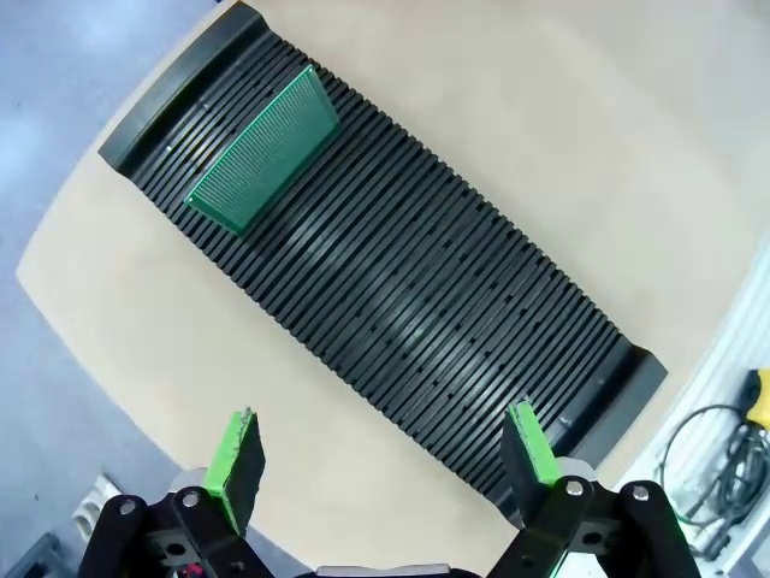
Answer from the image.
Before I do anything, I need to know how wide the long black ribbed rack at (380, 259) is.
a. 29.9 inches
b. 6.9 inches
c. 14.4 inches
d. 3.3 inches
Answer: b
